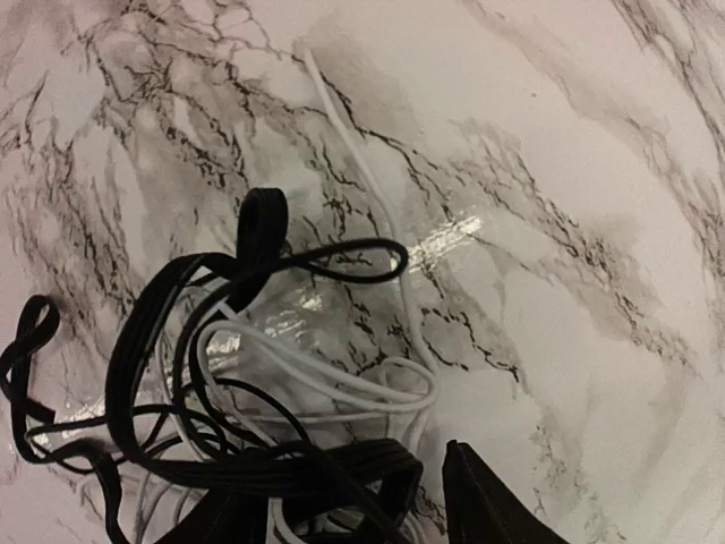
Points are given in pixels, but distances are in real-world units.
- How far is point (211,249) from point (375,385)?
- 0.061m
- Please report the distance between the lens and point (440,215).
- 0.110m
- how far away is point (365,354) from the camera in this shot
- 0.107m
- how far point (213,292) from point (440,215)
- 0.066m
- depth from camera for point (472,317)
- 0.108m
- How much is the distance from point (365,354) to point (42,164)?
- 0.135m
